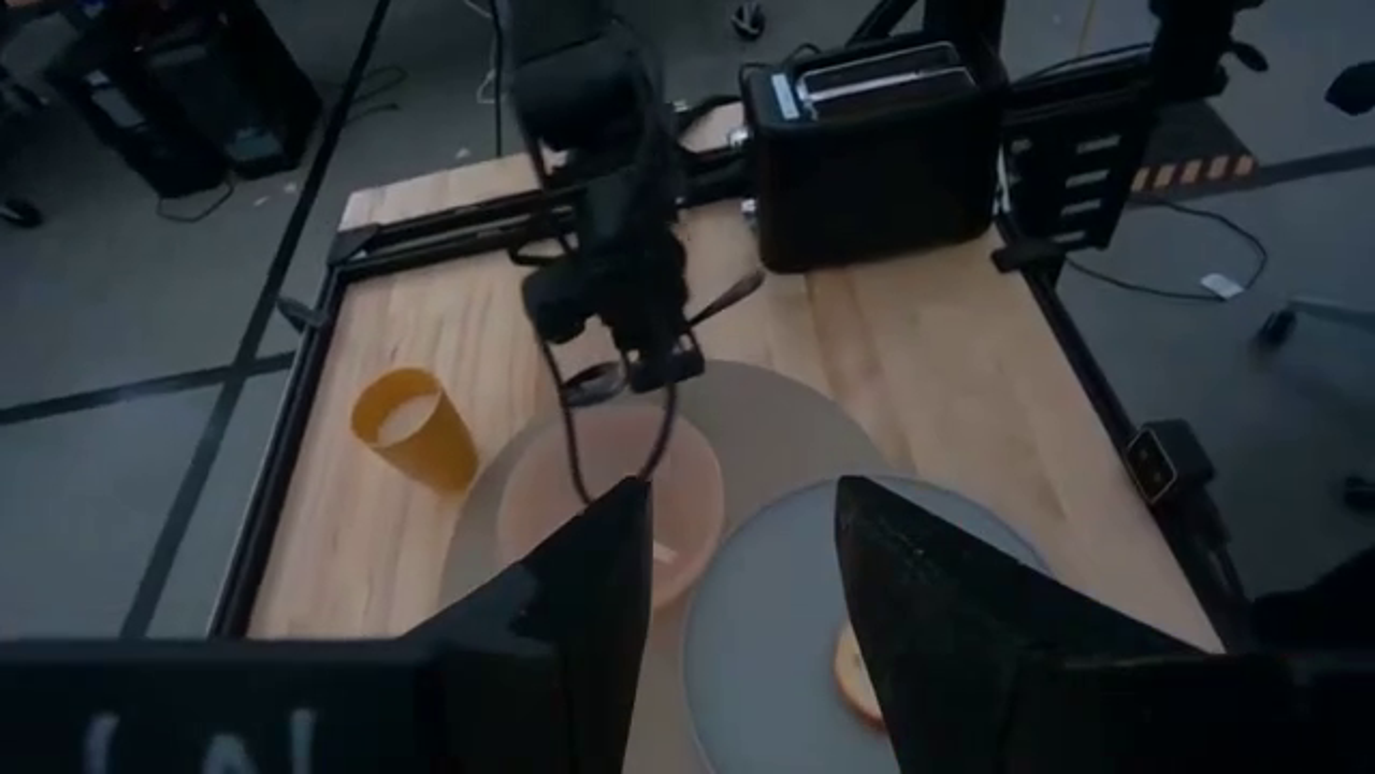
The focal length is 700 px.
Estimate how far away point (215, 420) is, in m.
2.05
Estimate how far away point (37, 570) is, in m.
1.83
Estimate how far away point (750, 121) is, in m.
0.63
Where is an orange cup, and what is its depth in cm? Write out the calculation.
Location: (409, 422)
Edges: (371, 385), (473, 473)
Size in pixels = √((473 - 371)² + (473 - 385)²) = 135 px
Physical size ≈ 11.5 cm
Depth = focal length · physical size / size in pixels = 700 · 11.5 / 135 = 59.6 cm
